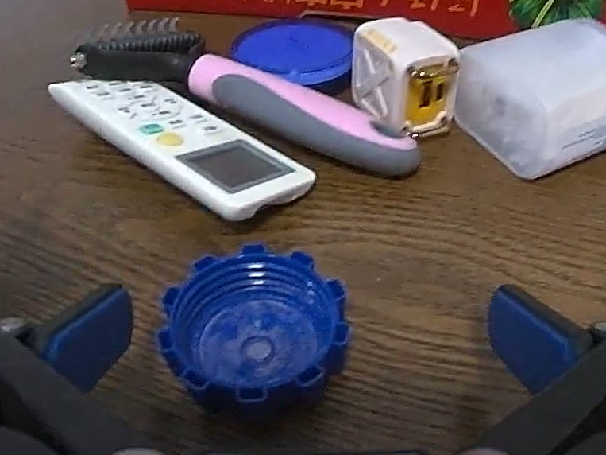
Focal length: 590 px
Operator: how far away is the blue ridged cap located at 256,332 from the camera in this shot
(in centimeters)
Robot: 16.1
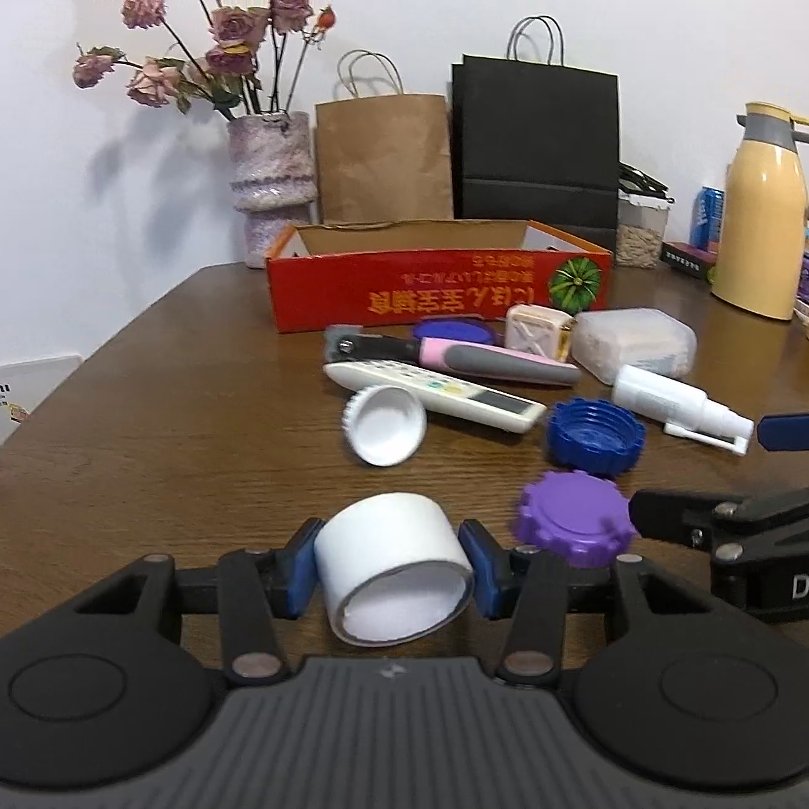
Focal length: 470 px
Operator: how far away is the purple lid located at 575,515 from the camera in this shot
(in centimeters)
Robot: 17.9
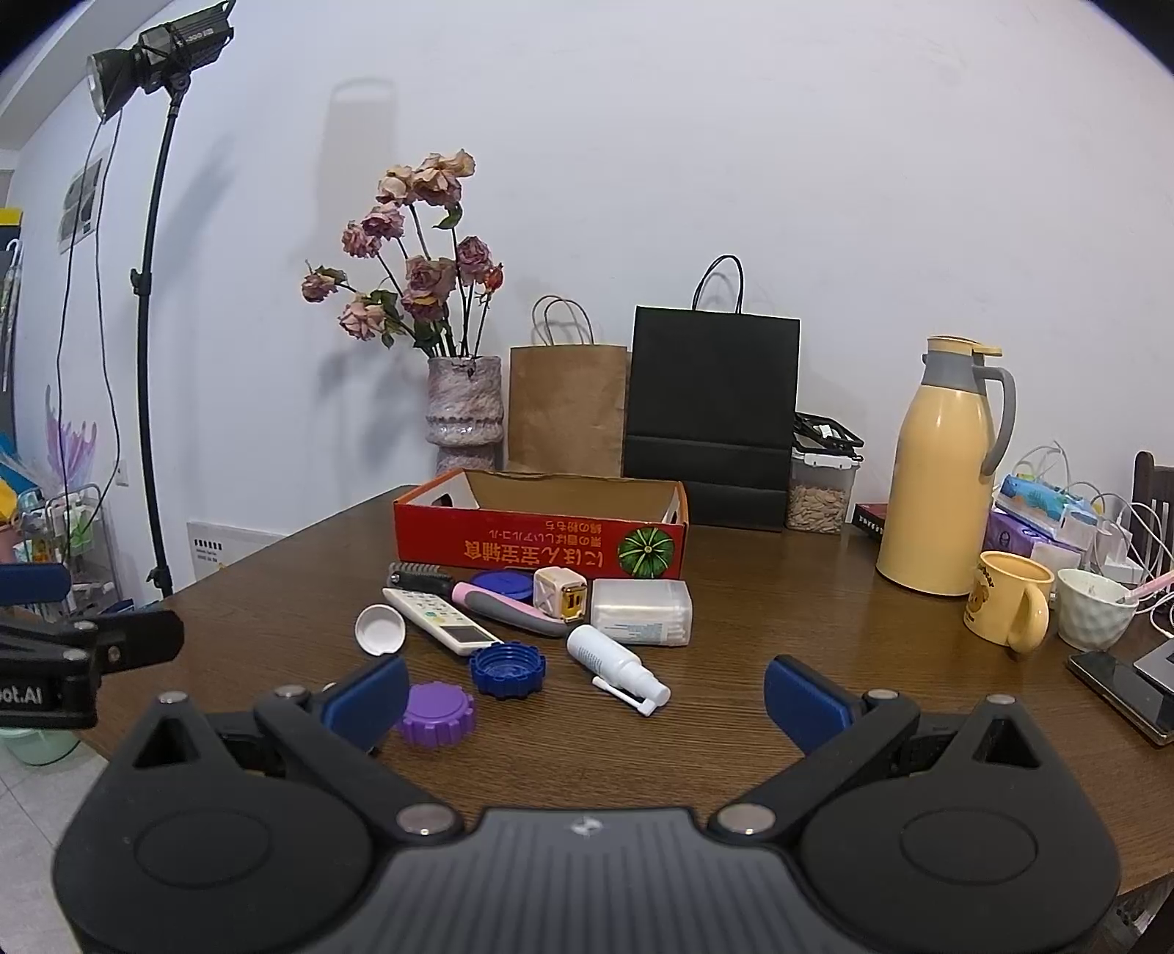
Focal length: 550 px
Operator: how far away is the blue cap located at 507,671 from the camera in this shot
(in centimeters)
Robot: 37.4
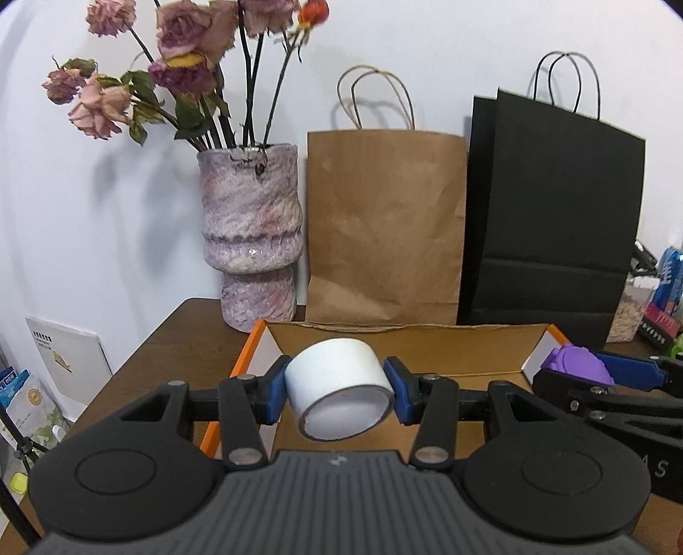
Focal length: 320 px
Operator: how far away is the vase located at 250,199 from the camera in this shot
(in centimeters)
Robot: 33.0
